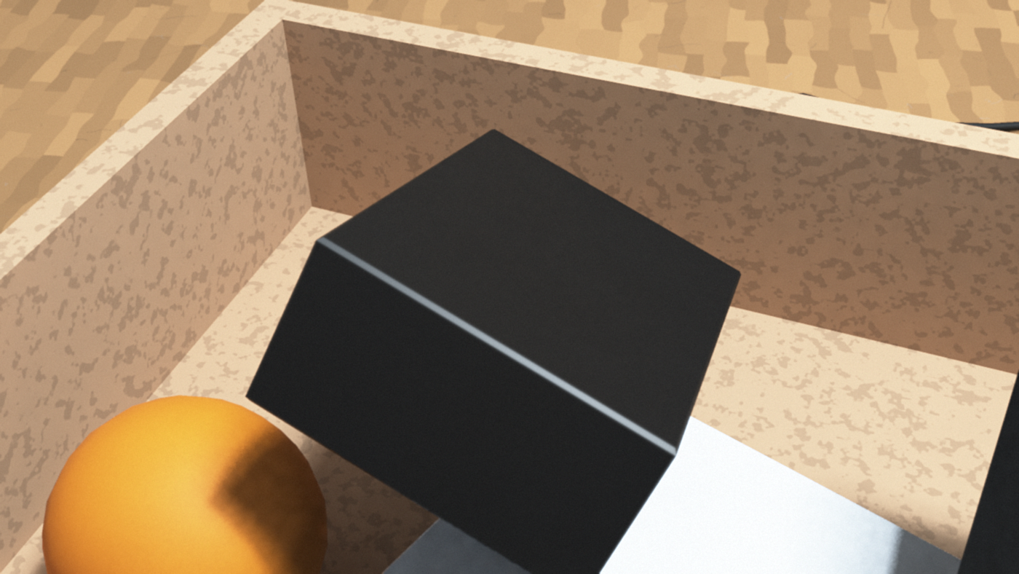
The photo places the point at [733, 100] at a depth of 13.2 in.
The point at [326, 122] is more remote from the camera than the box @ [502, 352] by 7.4 in.
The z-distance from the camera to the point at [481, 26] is 20.5 in.
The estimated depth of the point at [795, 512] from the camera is 10.6 in.
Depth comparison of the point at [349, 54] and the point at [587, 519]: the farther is the point at [349, 54].
